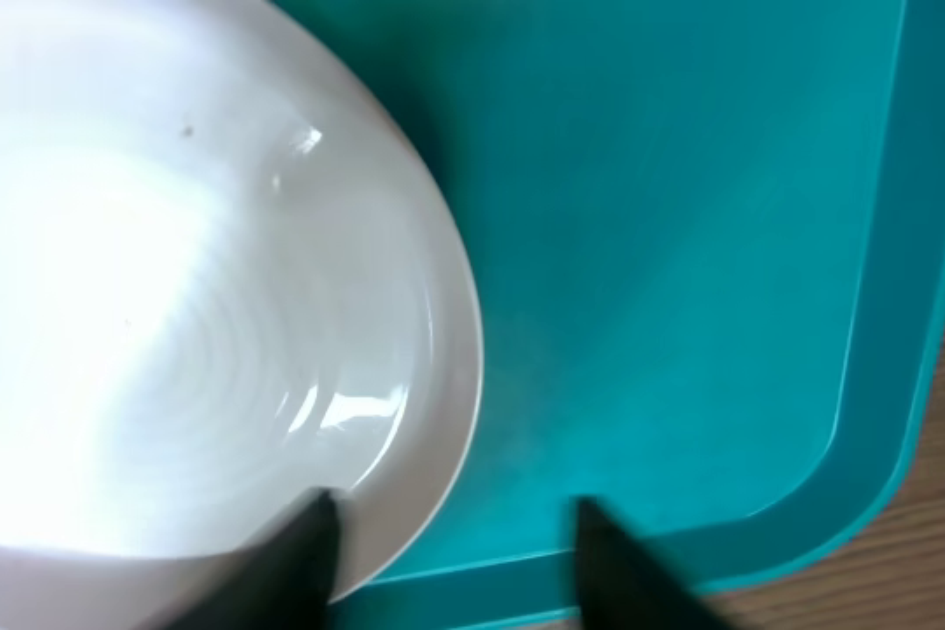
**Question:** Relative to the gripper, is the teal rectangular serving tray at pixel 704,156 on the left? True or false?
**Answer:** false

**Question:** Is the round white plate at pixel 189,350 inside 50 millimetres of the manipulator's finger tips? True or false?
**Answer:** false

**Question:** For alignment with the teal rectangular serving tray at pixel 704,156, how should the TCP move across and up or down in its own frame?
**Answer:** right: 0.062 metres, up: 0.046 metres

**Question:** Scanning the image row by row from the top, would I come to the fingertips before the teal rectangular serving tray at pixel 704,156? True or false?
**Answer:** false

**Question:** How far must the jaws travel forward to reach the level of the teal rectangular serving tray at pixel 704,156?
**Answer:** 0.074 metres

